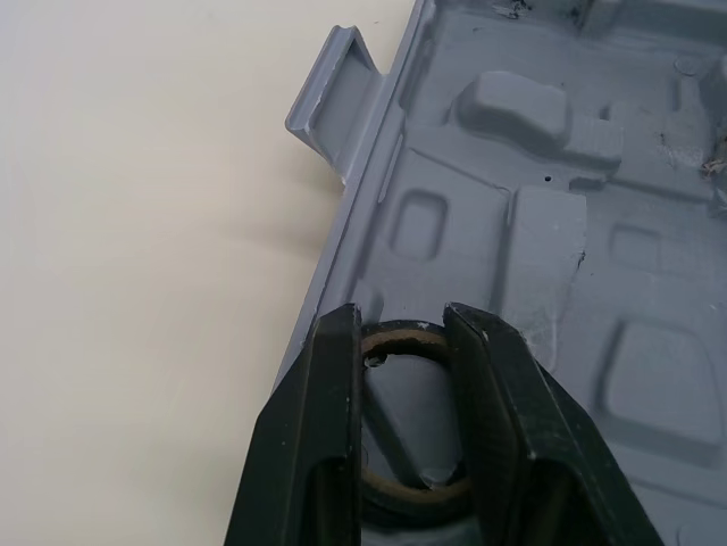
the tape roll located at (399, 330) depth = 103mm
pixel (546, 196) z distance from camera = 122mm
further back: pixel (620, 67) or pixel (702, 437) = Pixel (620, 67)
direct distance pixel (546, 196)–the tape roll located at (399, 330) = 57mm
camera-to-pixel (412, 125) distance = 145mm
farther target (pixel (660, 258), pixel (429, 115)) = Pixel (429, 115)
